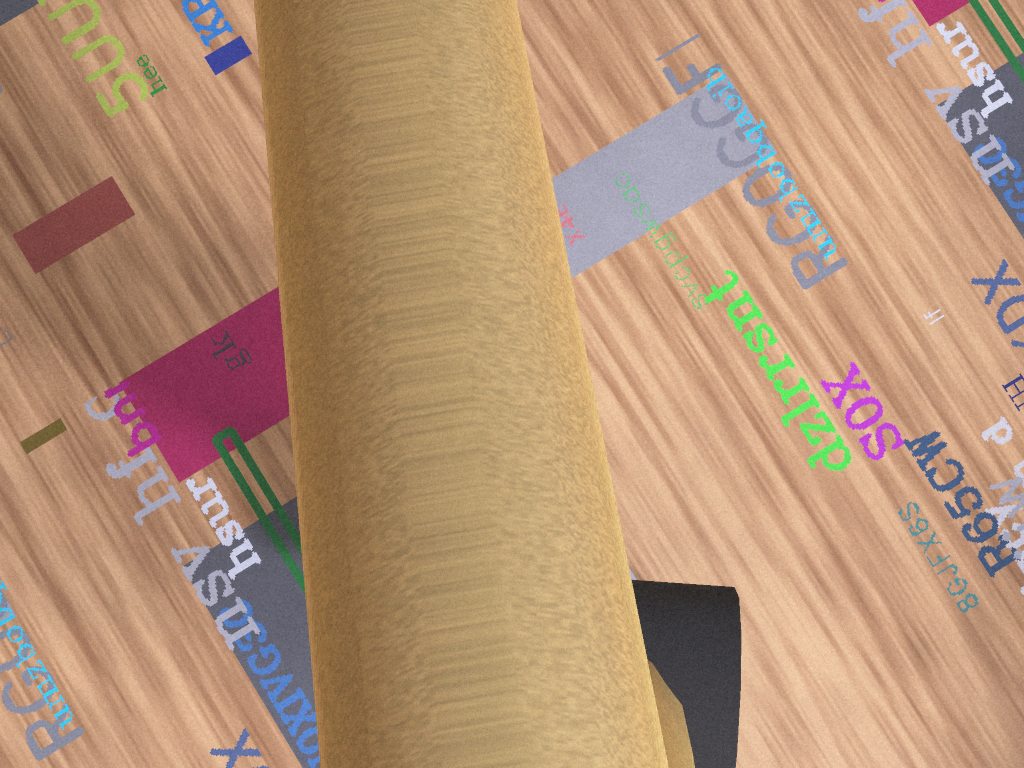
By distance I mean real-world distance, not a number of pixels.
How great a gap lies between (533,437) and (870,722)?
0.42 metres

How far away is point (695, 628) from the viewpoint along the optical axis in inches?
22.18

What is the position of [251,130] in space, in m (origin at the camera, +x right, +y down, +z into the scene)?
(-0.083, -0.081, 0.778)

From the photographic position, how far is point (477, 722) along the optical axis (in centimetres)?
32.5

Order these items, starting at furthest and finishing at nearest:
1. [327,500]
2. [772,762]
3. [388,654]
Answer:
[772,762], [327,500], [388,654]

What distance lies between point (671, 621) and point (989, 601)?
8.75 inches

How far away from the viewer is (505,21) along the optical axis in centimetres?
43.7

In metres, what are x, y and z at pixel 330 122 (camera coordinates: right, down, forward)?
(-0.031, -0.044, 0.410)

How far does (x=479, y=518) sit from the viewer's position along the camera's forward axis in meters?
0.35

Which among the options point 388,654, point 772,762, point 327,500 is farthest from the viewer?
point 772,762

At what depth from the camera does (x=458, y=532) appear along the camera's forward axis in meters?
0.35

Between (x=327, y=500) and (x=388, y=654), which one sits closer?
(x=388, y=654)

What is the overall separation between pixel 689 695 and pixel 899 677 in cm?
21.5

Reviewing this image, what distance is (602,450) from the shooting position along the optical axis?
1.251 ft

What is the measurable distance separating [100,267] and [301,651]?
13.7cm

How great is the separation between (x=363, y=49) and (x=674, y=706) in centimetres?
19.2

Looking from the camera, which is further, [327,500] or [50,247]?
[50,247]

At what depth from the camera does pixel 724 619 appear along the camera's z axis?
56.7cm

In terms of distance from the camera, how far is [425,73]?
412 millimetres

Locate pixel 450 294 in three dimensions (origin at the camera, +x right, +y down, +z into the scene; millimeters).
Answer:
(-10, -14, 377)

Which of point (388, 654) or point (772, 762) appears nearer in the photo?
point (388, 654)

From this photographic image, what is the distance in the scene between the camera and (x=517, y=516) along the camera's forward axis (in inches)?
13.77

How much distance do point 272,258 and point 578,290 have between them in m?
0.10
